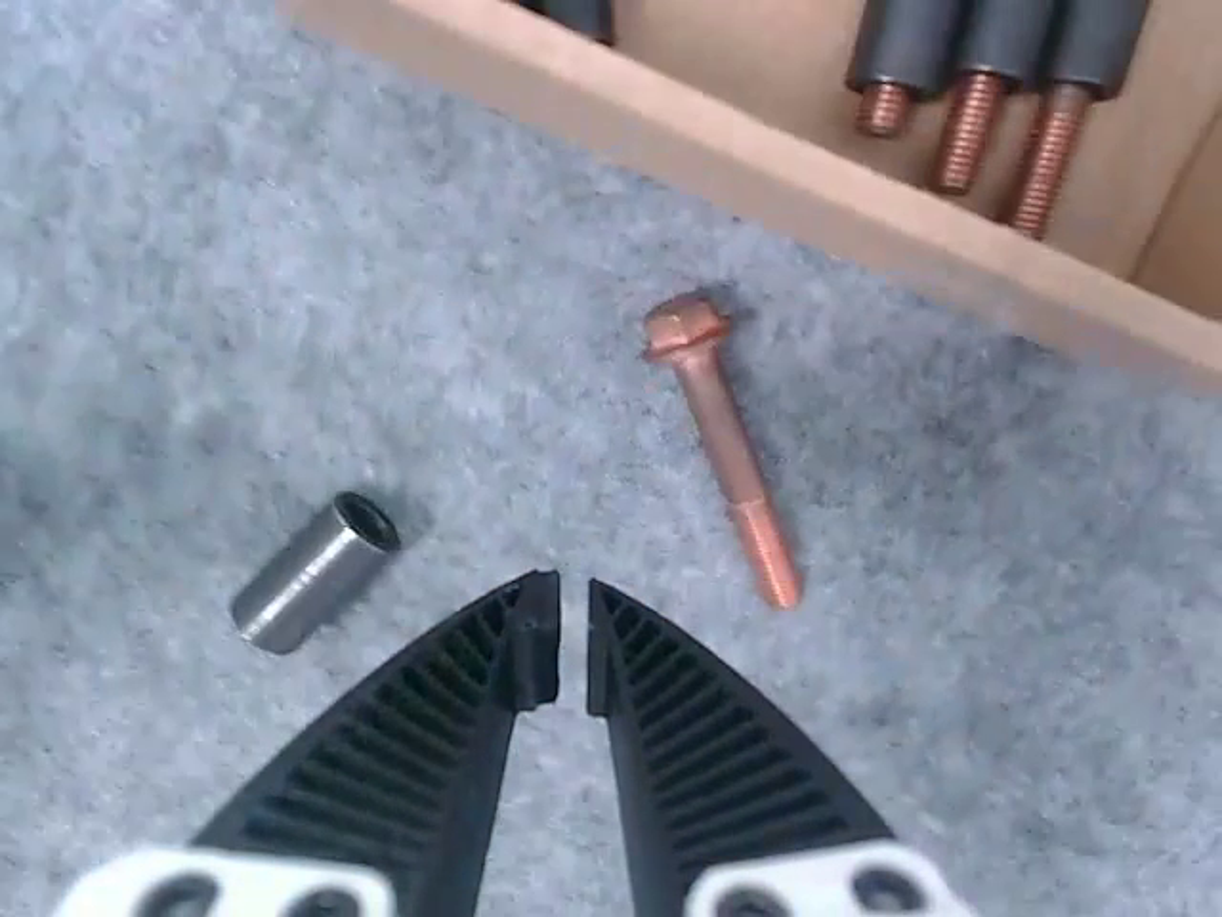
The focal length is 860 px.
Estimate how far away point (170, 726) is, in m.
0.201
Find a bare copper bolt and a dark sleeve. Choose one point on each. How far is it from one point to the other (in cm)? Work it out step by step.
Bare copper bolt: at (724, 449), depth ≈ 18.6 cm
Dark sleeve: at (316, 570), depth ≈ 17.9 cm
Difference in the image plane ≈ 8.9 cm
Depth difference = 18.6 − 17.9 = 0.7 cm
Distance = √(difference in the image plane² + depth difference²) = √(8.9² + 0.7²) = 8.9 cm
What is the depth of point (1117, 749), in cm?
22.5
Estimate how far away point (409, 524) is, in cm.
19.4
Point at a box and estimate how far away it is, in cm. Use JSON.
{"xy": [764, 172], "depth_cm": 11.9}
